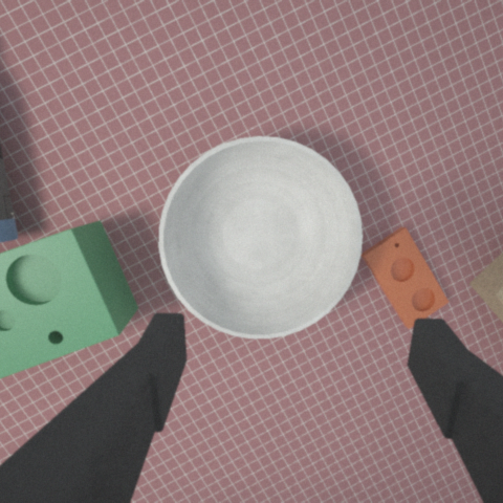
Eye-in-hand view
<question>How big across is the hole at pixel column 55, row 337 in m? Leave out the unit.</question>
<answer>0.01</answer>
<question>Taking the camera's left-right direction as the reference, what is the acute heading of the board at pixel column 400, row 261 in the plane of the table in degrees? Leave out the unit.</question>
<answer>56</answer>
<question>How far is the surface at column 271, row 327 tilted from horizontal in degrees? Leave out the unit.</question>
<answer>74</answer>
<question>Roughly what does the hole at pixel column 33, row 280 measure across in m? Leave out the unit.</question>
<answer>0.03</answer>
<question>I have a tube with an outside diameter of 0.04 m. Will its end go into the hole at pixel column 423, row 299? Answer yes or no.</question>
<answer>no</answer>
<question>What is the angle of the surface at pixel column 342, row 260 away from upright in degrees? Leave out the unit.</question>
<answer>24</answer>
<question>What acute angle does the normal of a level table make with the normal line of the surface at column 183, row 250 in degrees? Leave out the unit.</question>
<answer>54</answer>
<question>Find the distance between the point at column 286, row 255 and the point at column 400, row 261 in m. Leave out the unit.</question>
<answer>0.10</answer>
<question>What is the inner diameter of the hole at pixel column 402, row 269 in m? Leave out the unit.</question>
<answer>0.02</answer>
